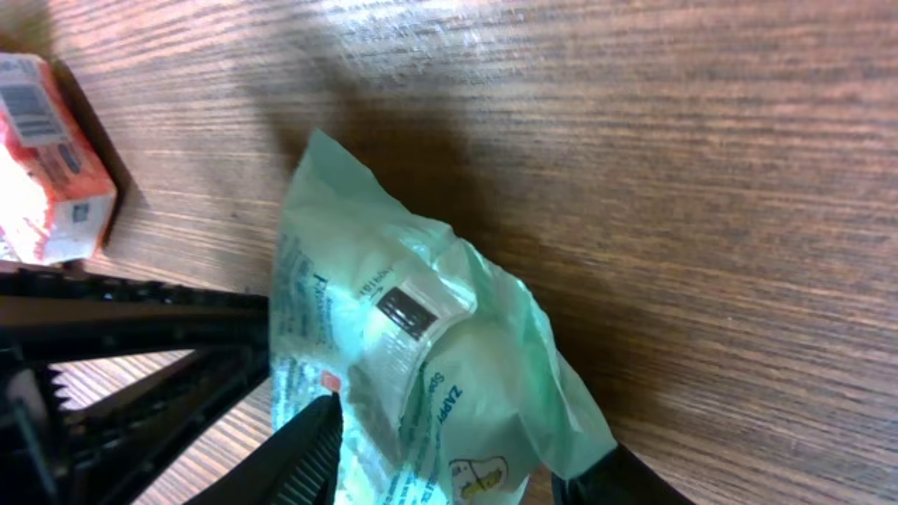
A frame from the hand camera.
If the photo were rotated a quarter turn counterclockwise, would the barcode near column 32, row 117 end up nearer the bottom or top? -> bottom
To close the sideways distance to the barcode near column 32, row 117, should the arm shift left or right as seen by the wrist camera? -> left
